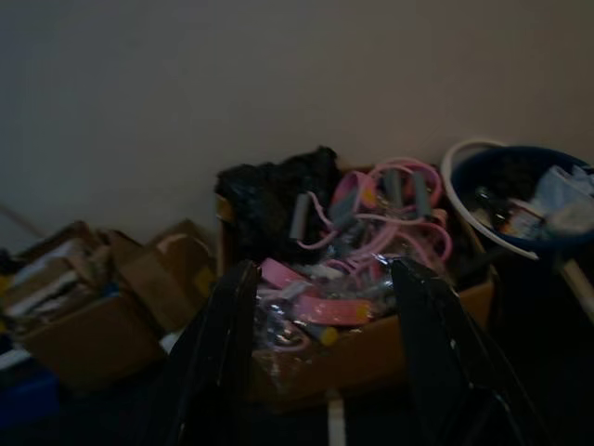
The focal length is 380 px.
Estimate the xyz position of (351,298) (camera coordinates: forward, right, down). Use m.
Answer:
(0.657, 0.086, 0.132)

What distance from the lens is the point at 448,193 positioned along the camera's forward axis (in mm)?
757

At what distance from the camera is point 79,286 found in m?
0.877

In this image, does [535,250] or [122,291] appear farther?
[122,291]

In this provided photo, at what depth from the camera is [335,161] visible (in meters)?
0.906

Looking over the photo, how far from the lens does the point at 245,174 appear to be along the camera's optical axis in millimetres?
829

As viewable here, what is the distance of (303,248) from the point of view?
768 mm

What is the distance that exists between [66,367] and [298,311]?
70.6 cm

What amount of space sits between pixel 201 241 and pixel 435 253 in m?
0.631

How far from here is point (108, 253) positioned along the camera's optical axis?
950mm

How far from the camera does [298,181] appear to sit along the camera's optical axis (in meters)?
0.836

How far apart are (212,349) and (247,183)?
2.492ft

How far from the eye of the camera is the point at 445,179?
77.4 cm

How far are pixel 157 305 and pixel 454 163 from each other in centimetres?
77.6

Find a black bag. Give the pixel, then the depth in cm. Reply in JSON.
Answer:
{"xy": [270, 190], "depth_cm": 80.9}

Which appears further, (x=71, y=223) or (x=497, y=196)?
(x=71, y=223)

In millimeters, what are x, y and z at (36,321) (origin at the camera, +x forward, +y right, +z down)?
(873, -610, 231)
